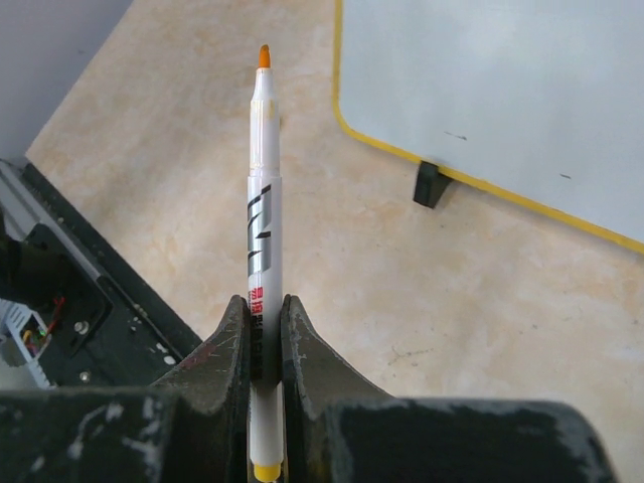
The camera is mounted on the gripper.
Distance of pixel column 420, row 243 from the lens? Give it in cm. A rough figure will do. around 33 cm
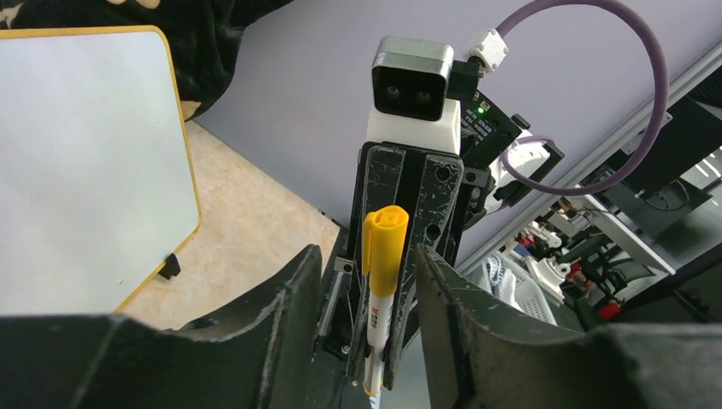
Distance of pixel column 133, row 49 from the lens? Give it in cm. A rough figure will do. around 39 cm
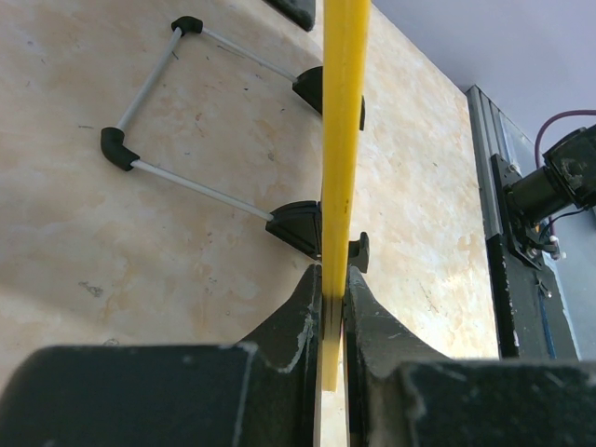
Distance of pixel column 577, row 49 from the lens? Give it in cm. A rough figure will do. around 64 cm
